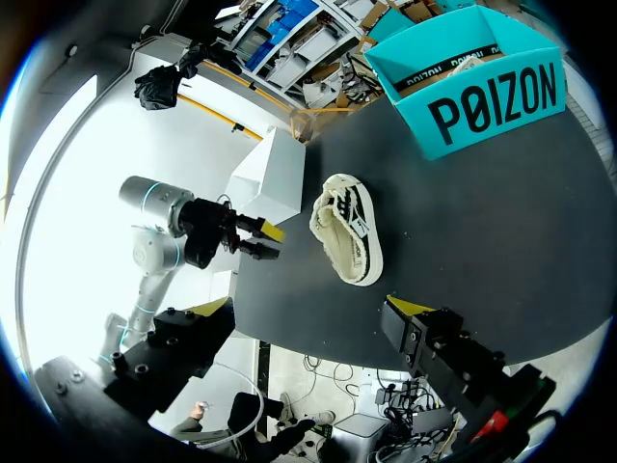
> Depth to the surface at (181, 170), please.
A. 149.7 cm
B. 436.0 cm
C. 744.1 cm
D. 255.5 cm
A. 149.7 cm
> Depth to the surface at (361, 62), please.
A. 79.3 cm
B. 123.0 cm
B. 123.0 cm
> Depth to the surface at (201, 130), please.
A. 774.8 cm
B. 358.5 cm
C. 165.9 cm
C. 165.9 cm
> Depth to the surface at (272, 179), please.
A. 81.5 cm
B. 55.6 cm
B. 55.6 cm
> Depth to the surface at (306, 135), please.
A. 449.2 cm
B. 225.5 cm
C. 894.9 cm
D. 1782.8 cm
B. 225.5 cm
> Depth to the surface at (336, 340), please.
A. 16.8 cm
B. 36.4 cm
B. 36.4 cm
